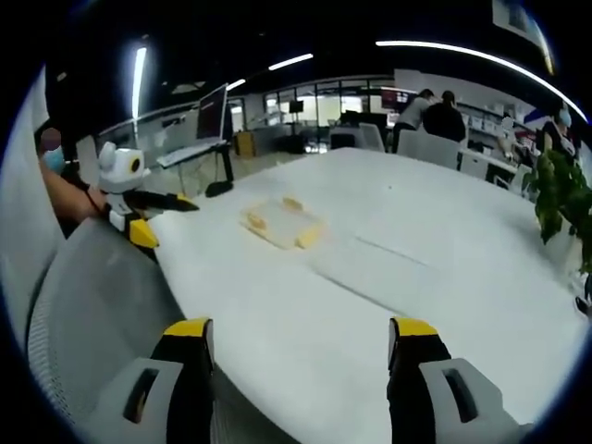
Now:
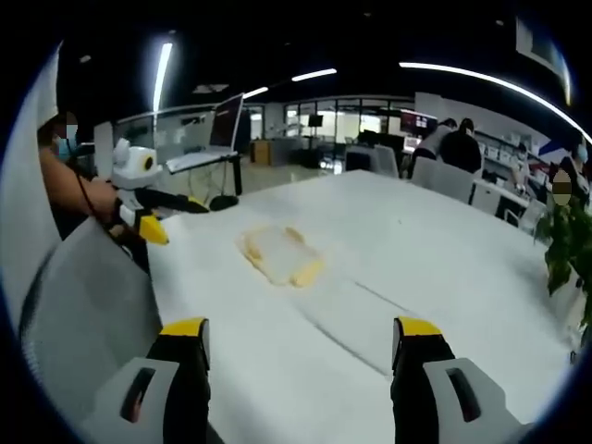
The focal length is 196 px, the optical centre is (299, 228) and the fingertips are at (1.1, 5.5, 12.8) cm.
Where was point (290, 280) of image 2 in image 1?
[296, 243]
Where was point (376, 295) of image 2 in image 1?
[379, 248]
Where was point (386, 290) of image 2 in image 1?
[388, 244]
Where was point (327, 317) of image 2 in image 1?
[337, 270]
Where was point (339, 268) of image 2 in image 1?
[340, 229]
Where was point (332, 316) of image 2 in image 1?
[341, 269]
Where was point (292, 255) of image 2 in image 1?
[294, 223]
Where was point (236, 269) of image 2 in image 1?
[241, 241]
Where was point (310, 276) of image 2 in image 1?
[314, 238]
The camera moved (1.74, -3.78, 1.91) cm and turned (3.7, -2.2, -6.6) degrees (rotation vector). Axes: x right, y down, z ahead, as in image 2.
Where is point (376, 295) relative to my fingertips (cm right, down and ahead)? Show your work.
In image 1: (379, 248)
Lens distortion: too large to triangulate
Estimated depth ≈ 28.3 cm
Right of the camera ≈ 12.2 cm
Down from the camera ≈ 10.8 cm
Offset = (right, down, depth) − fingertips = (12.2, 10.8, 28.3) − (1.1, 5.5, 12.8) = (11.1, 5.3, 15.5) cm
Between the fingers? no
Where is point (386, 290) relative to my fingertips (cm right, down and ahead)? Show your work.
In image 1: (388, 244)
Lens distortion: too large to triangulate
Estimated depth ≈ 29.0 cm
Right of the camera ≈ 14.4 cm
Down from the camera ≈ 10.4 cm
Offset = (right, down, depth) − fingertips = (14.4, 10.4, 29.0) − (1.1, 5.5, 12.8) = (13.3, 4.9, 16.2) cm
Between the fingers? no
